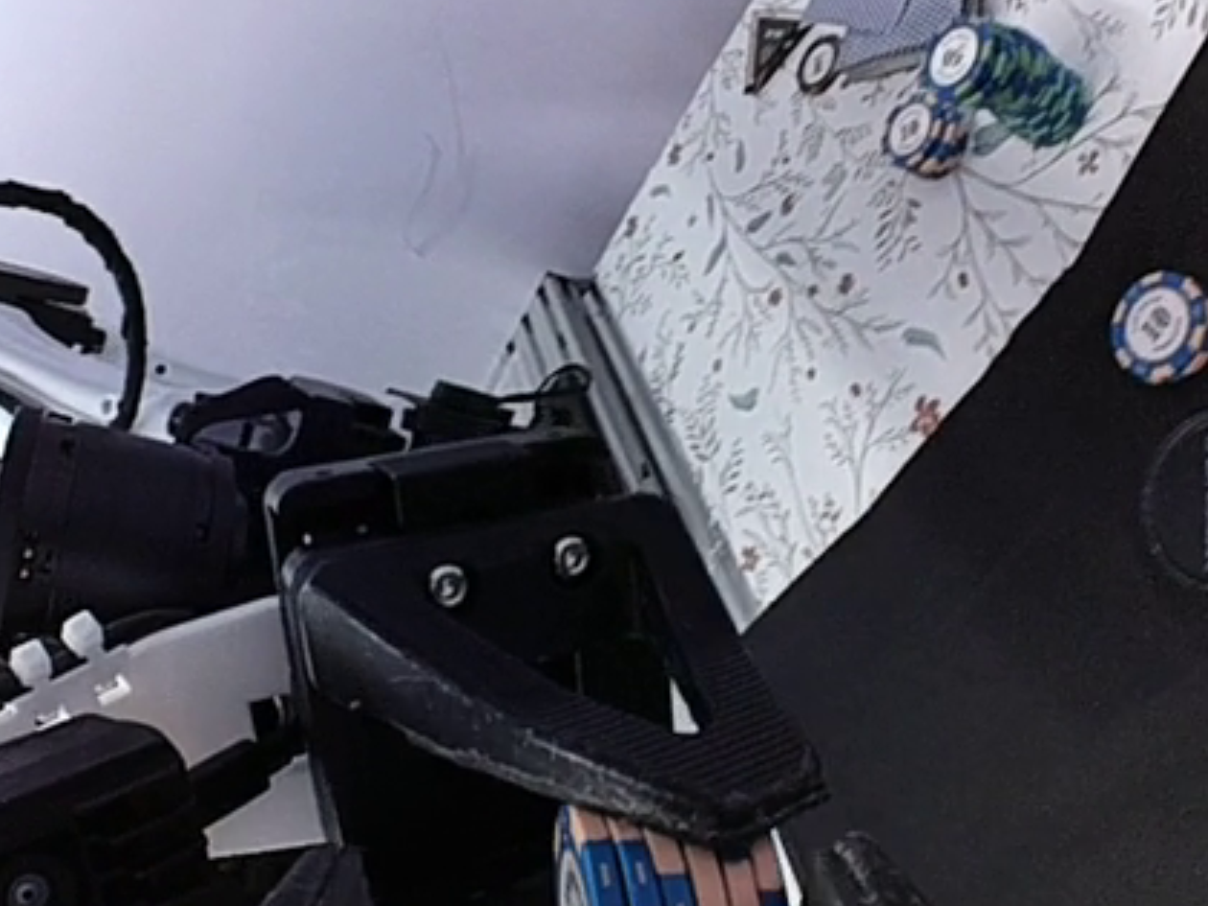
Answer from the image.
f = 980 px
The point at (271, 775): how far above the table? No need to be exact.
281 millimetres.
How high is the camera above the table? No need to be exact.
325 millimetres.
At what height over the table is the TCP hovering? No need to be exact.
268 millimetres.
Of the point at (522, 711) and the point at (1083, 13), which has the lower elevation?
The point at (1083, 13).
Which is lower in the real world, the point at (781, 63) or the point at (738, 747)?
The point at (781, 63).
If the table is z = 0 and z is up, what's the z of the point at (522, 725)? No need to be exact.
269 millimetres.
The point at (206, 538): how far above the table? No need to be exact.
292 millimetres.
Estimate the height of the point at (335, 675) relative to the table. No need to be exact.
282 millimetres.
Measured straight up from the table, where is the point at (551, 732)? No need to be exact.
266 millimetres.
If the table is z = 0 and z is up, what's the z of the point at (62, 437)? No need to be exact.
330 millimetres.
